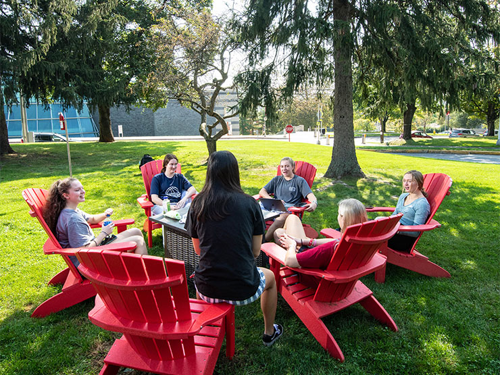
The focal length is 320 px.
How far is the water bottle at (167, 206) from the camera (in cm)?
394.7
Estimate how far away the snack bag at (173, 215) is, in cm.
365.4
